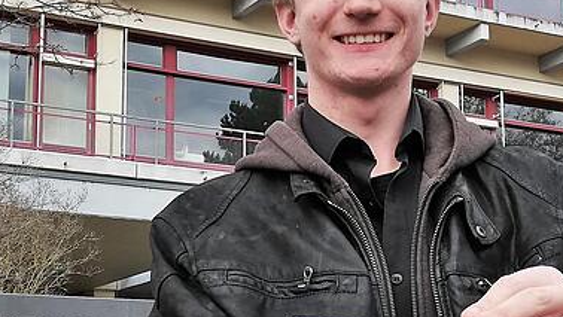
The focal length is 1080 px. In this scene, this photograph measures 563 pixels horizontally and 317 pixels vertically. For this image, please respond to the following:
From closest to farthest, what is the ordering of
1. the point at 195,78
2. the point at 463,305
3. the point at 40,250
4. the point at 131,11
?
the point at 463,305 < the point at 40,250 < the point at 131,11 < the point at 195,78

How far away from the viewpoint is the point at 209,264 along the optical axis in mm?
1548

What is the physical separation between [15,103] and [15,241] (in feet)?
29.2

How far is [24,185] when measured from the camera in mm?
13349

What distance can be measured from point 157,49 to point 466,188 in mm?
17376

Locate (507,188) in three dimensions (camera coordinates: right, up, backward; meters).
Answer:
(0.34, -0.04, -1.61)

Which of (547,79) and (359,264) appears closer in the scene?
(359,264)

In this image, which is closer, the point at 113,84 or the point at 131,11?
the point at 131,11

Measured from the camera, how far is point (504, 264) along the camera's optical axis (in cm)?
156

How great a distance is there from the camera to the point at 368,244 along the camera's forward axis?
152 cm

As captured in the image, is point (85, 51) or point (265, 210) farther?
point (85, 51)

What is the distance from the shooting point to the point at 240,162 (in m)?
1.69

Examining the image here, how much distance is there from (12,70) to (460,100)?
8869 millimetres

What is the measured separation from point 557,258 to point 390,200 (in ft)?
0.83

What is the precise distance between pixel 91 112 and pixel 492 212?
1528cm

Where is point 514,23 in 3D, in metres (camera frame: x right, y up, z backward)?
(4.51, 2.62, -21.03)

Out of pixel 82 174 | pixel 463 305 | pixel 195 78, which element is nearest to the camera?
pixel 463 305

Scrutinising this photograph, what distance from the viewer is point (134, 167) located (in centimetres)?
1648

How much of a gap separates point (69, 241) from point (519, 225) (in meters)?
10.3

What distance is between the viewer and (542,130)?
2265cm

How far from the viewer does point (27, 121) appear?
16676 mm

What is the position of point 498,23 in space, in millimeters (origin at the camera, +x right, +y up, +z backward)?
(4144, 2589, -20772)

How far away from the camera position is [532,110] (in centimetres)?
2261
